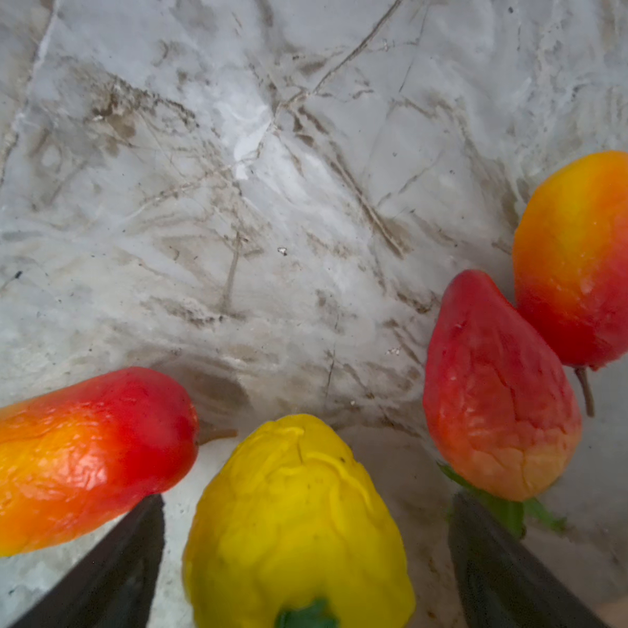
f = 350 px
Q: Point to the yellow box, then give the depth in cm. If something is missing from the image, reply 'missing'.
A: missing
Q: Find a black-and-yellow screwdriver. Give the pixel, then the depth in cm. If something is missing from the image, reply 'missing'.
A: missing
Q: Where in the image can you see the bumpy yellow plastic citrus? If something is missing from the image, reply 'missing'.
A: (291, 522)
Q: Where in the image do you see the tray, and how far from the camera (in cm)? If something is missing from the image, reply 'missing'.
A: missing
